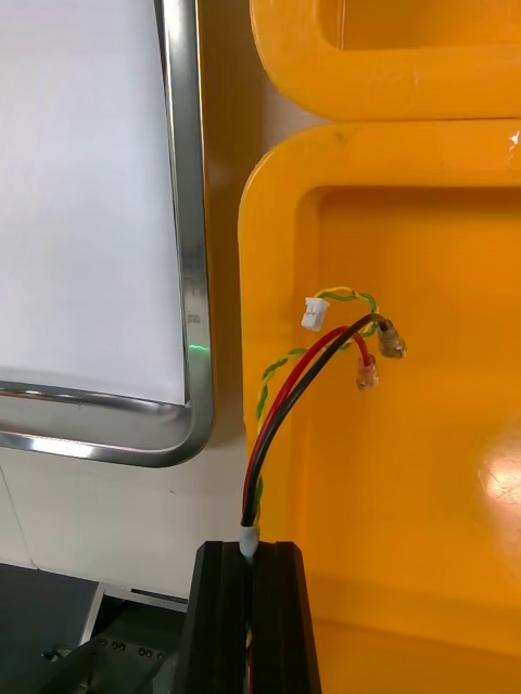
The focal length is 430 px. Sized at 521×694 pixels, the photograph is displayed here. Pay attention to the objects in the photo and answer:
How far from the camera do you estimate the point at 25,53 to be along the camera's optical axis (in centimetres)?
17.6

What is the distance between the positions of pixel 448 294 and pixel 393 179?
90 mm

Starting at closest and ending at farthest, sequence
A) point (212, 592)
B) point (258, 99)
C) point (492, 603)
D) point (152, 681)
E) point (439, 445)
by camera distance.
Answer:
point (212, 592)
point (258, 99)
point (439, 445)
point (492, 603)
point (152, 681)

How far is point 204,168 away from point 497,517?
0.221 metres

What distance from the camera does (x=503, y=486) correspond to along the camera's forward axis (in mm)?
213

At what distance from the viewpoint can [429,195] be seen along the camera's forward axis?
0.168 metres

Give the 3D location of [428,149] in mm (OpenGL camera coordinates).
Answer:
(43, 48, -104)

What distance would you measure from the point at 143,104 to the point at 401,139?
0.118 m

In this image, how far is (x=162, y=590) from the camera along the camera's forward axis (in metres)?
0.307

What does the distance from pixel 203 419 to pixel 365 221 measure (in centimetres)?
11.2

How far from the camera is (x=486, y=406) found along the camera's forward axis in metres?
0.198

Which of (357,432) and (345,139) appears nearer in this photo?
(345,139)

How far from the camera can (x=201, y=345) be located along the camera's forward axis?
0.184 meters

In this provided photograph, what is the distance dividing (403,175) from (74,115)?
5.80 inches

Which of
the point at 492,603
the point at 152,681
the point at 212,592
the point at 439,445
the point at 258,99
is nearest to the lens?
the point at 212,592

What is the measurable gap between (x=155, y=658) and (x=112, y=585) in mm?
257

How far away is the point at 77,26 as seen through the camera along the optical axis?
0.551ft

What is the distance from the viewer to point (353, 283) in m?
0.188

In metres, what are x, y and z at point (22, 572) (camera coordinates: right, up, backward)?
(-0.189, -0.186, -0.350)

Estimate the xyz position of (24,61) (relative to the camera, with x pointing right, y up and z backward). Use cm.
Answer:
(-9.5, 12.0, -17.7)

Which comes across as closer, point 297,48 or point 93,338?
point 297,48

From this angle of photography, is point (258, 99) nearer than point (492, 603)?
Yes

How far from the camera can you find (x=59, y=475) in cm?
28.0
